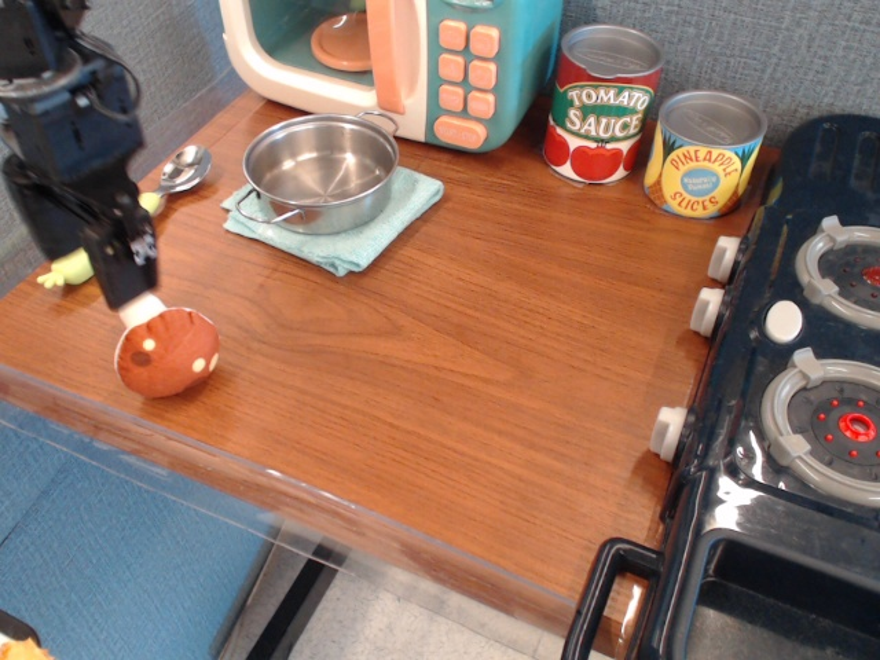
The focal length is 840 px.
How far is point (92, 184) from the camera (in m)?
0.356
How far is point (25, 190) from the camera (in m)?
0.390
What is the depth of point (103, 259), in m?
0.364
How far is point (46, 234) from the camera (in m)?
0.412
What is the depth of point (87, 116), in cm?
35.4
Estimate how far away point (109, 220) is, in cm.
35.7
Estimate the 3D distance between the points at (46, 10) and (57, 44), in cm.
1.6
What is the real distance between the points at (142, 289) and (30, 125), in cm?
9.1
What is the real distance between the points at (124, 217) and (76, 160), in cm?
3.6
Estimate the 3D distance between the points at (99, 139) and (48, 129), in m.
0.024
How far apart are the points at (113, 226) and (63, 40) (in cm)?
7.8
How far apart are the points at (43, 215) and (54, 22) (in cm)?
10.9
